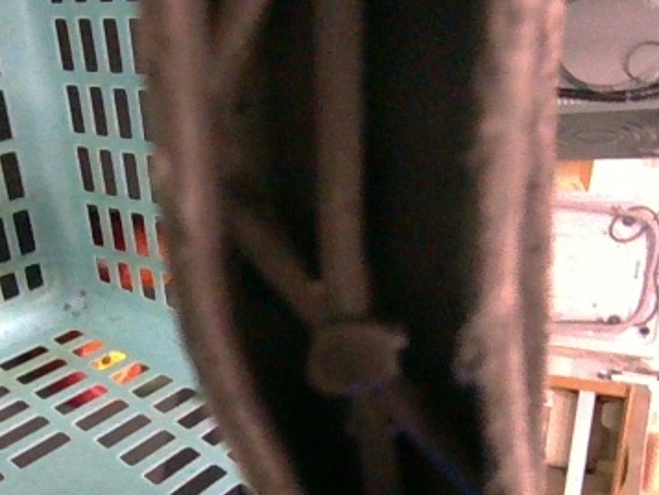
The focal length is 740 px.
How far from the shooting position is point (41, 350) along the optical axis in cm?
33.6

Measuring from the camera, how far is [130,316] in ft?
1.122

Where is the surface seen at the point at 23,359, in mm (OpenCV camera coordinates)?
(-142, 51, 330)

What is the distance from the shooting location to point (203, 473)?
265 millimetres

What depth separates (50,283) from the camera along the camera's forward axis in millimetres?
343

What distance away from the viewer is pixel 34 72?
0.309 metres

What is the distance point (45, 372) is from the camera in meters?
0.323

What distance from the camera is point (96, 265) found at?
34.1 cm

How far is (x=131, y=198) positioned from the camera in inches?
12.60

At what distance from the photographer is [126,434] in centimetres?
28.2
